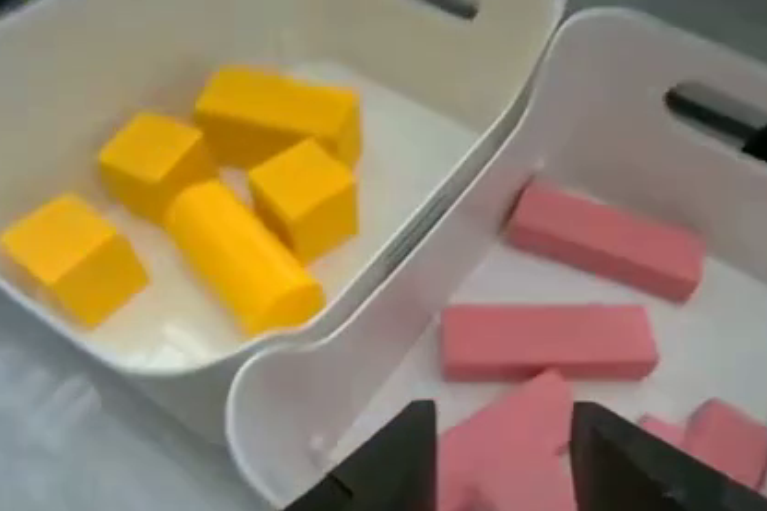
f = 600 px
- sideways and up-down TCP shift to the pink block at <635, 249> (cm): 6.6 to the right, 0.3 up
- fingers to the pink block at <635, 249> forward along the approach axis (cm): 13.8
